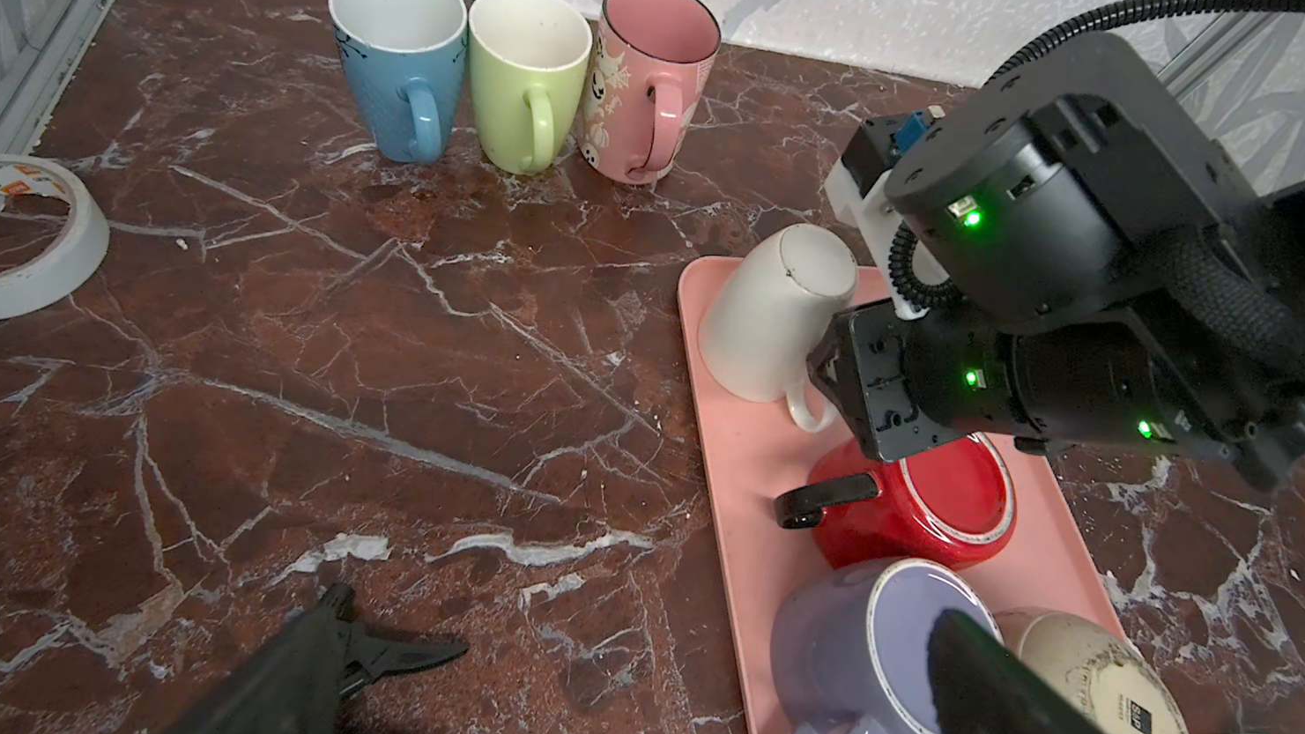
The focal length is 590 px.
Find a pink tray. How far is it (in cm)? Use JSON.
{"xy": [758, 453], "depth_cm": 39.7}
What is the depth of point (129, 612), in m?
0.275
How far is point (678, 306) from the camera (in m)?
0.431
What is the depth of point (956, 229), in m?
0.181
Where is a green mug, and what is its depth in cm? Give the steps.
Pixel: (511, 12)
Edges: (470, 80), (583, 80)
Apparent size = 583 - 470 = 113 px
Real size ≈ 7.6 cm
Depth = focal length × real size / apparent size = 590 × 7.6 / 113 = 39.7 cm
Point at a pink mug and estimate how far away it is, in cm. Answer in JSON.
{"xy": [657, 27], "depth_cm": 45.0}
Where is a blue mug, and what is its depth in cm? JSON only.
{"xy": [399, 12], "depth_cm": 41.1}
